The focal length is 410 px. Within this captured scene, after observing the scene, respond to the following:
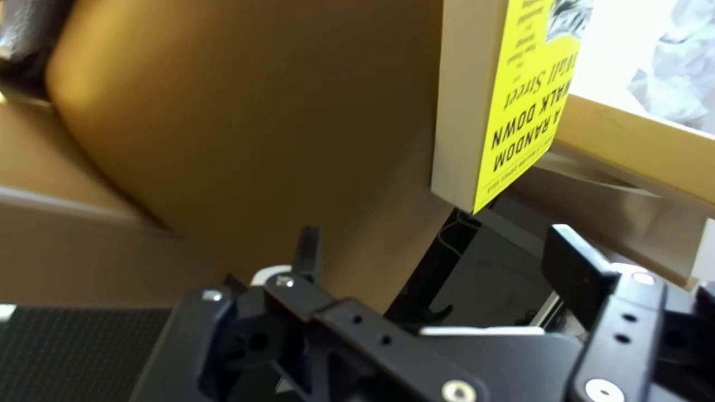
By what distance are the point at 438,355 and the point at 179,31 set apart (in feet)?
1.184

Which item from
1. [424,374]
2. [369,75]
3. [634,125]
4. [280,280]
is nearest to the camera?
[424,374]

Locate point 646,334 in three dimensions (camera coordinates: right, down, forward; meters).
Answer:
(0.061, 0.028, 0.087)

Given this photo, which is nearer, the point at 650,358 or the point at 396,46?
the point at 650,358

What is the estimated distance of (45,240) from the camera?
32.9 cm

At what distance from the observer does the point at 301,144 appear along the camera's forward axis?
328mm

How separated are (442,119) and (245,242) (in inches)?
7.91

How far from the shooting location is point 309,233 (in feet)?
0.488

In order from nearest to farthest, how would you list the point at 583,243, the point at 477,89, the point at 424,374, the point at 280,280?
the point at 424,374, the point at 280,280, the point at 583,243, the point at 477,89

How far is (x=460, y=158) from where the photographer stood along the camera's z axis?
297mm

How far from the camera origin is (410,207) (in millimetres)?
352

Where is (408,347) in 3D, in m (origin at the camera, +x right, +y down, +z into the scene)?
(0.010, 0.029, 0.083)

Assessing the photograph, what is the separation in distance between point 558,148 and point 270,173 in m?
0.374

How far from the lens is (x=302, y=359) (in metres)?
0.114

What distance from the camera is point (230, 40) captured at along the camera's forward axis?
33.0cm

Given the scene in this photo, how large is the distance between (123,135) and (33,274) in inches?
5.41

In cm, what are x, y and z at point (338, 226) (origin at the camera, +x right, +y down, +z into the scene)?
(-1.7, 2.0, 33.5)

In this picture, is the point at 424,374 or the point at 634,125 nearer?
the point at 424,374

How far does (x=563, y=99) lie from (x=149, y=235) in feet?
1.278

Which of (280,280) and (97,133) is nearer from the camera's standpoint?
(280,280)

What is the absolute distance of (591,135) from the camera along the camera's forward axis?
480 mm

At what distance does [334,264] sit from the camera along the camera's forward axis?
1.136ft

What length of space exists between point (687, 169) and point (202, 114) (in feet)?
1.552
